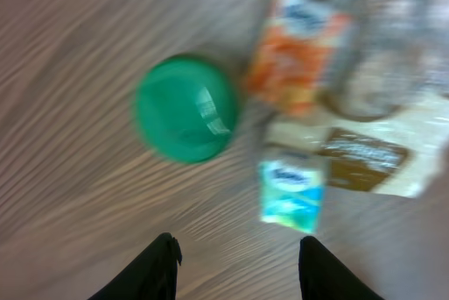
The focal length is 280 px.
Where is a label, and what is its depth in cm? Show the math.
Position in the image: (367, 159)
Edges: (319, 152), (393, 173)
Size in the image = sqrt((393 - 319)**2 + (173 - 152)**2) = 77 px
Real size ~ 6.5 cm
Depth = focal length * real size / size in the image = 280 * 6.5 / 77 = 23.6 cm
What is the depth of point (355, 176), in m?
0.244
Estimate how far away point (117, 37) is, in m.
0.235
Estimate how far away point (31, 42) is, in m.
0.242
